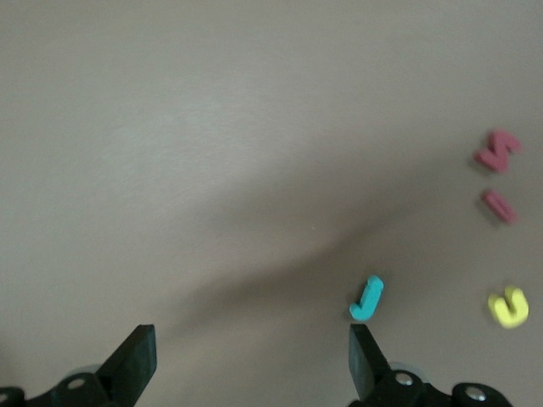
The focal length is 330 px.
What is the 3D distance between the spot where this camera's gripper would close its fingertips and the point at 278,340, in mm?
89

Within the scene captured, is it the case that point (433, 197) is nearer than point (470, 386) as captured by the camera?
No

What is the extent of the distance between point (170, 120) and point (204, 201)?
0.06m

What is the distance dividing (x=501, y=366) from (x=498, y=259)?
87mm

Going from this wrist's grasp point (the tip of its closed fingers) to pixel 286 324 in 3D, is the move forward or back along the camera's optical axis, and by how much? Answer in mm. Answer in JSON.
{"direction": "forward", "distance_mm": 79}

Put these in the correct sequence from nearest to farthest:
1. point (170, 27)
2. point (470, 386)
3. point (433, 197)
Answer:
point (470, 386) < point (170, 27) < point (433, 197)

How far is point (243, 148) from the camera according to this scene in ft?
0.74

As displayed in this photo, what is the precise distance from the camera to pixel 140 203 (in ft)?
0.75

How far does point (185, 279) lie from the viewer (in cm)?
23.6

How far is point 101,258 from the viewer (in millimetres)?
232

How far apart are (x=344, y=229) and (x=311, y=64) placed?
11.7 centimetres

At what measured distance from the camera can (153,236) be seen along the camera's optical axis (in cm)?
23.2

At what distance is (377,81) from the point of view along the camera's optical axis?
0.23 meters

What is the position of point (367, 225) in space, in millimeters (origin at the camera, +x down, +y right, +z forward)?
(13, 67, 236)

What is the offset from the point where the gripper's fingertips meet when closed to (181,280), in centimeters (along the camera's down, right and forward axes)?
(-1.0, -5.6, 7.1)

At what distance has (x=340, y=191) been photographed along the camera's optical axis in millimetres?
233

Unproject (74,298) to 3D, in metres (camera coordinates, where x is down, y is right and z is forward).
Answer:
(0.066, -0.144, 0.235)

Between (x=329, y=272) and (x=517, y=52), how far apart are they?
201mm

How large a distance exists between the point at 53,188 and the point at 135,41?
0.375 ft

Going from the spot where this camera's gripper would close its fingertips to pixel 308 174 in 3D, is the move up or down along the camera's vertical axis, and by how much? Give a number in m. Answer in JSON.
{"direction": "up", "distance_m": 0.085}

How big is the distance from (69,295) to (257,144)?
0.17 metres

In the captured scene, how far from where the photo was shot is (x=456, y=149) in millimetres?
233

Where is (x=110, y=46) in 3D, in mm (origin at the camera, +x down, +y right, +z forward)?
(-107, -108, 215)

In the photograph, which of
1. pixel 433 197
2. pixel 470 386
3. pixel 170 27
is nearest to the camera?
pixel 470 386

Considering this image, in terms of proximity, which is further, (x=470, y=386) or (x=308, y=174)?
(x=308, y=174)

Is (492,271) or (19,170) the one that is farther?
(492,271)

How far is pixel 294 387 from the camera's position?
0.25m
